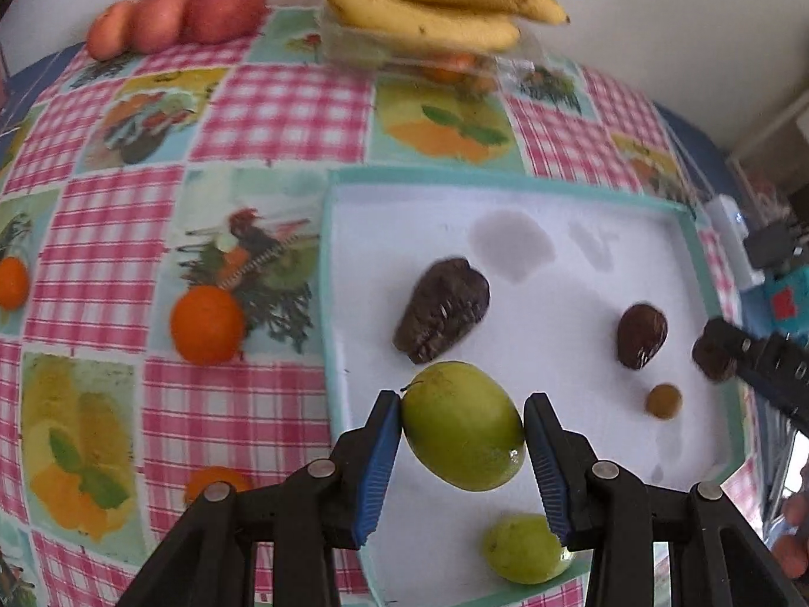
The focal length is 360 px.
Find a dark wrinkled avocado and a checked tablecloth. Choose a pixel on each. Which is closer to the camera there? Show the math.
Dark wrinkled avocado: pixel (440, 308), depth ≈ 16.3 cm
Checked tablecloth: pixel (264, 103), depth ≈ 20.0 cm
Compare the depths: 16.3 < 20.0
Answer: dark wrinkled avocado
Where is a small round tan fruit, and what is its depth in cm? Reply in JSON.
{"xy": [663, 401], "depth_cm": 20.1}
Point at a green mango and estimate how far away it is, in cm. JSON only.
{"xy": [463, 424], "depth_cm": 10.0}
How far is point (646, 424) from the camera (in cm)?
21.2
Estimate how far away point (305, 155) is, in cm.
19.6
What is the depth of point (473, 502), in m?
0.164
